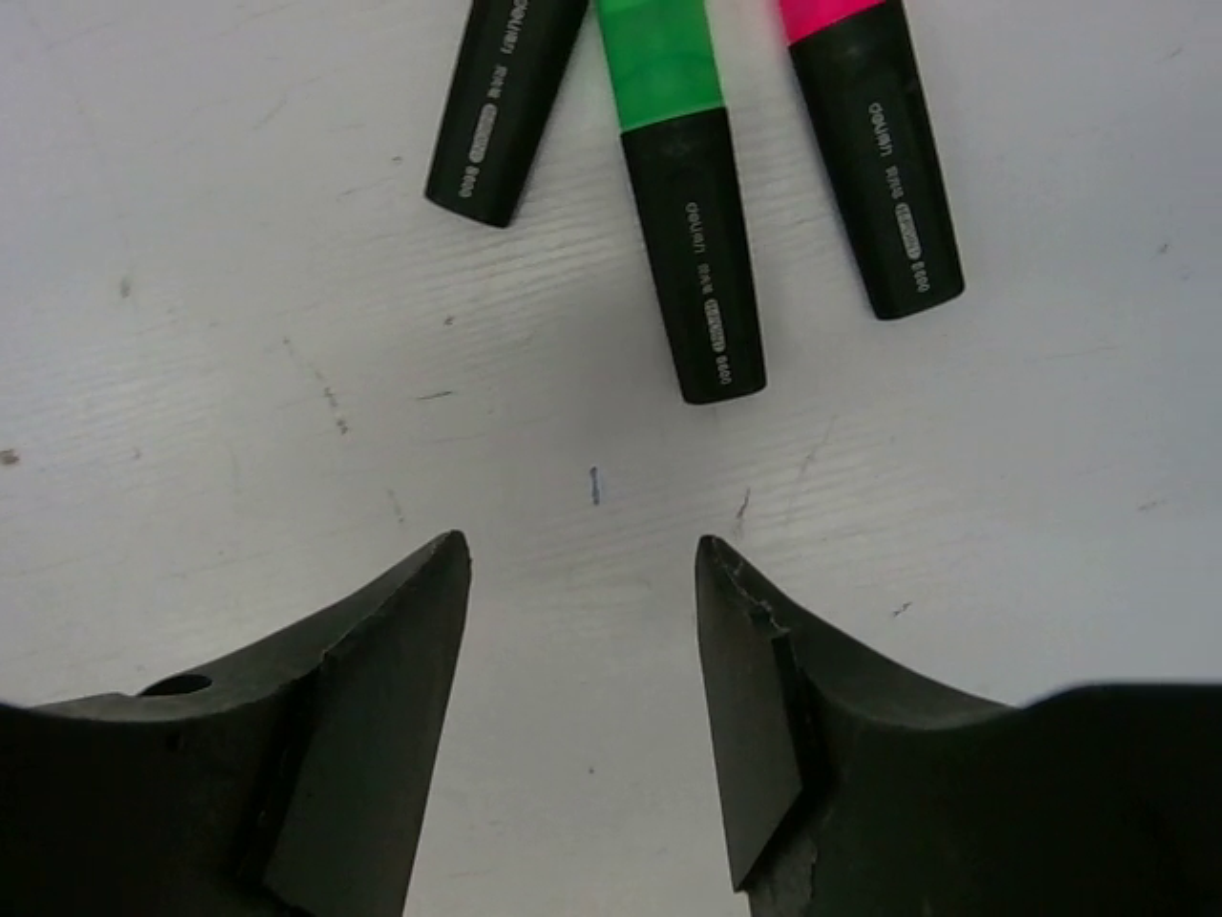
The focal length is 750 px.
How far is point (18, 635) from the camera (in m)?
0.261
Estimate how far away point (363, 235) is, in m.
0.210
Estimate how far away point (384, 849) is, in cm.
9.8
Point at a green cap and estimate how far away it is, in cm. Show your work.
Pixel: (659, 58)
Edge pixels: (607, 67), (712, 46)
Size in pixels = √((712 - 607)² + (67 - 46)²) = 107 px
Real size ≈ 2.6 cm
Distance from the camera = focal length · real size / size in pixels = 750 · 2.6 / 107 = 18.2 cm
